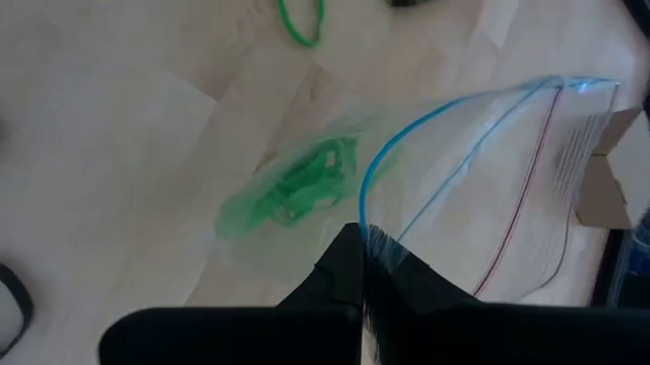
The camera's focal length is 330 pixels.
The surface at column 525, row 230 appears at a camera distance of 14.6 in.
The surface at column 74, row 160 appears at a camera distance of 7.4 in.
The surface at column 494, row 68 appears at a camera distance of 13.7 in.
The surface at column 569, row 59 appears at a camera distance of 16.2 in.
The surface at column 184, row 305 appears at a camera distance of 8.4 in.
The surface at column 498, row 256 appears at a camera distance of 13.8 in.
